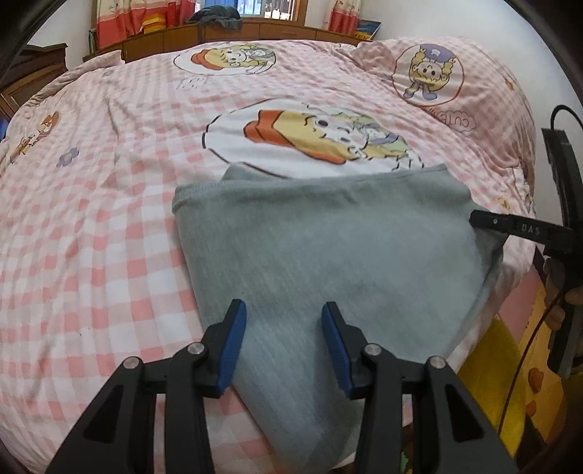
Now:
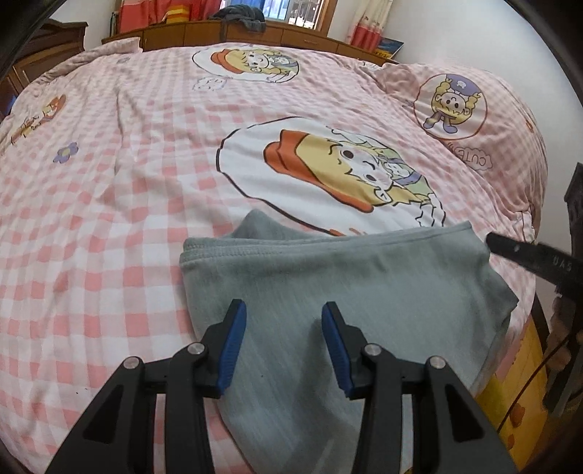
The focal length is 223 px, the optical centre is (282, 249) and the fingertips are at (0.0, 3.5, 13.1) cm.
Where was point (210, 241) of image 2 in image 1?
[196, 184]
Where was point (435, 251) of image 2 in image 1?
[410, 190]
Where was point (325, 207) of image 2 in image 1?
[300, 164]
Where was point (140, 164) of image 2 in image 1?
[136, 152]
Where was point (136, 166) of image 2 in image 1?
[133, 153]
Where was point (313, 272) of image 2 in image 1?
[286, 201]
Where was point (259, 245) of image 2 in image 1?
[237, 182]
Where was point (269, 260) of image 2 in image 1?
[245, 190]
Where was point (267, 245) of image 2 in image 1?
[243, 182]
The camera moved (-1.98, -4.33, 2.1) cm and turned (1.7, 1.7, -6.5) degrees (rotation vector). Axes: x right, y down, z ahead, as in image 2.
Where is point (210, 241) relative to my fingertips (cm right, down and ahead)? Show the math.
Same point in image 1: (196, 184)
Lens distortion: too large to triangulate
Estimated depth ≈ 13.8 cm
Right of the camera = (x − centre x) × depth / focal length = (210 − 282) × 13.8 / 223 = -4.5 cm
Down from the camera = (y − centre y) × depth / focal length = (241 − 249) × 13.8 / 223 = -0.5 cm
Offset = (right, down, depth) − fingertips = (-4.5, -0.5, 13.8) − (0.0, 3.5, 13.1) = (-4.5, -4.0, 0.7) cm
If I closed now, would that point be between the fingertips? no
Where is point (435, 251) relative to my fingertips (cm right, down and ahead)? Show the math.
Same point in image 1: (410, 190)
Lens distortion: too large to triangulate
Estimated depth ≈ 18.9 cm
Right of the camera ≈ 15.6 cm
Down from the camera ≈ 0.2 cm
Offset = (right, down, depth) − fingertips = (15.6, 0.2, 18.9) − (0.0, 3.5, 13.1) = (15.6, -3.3, 5.8) cm
If I closed now, would that point be between the fingertips? no
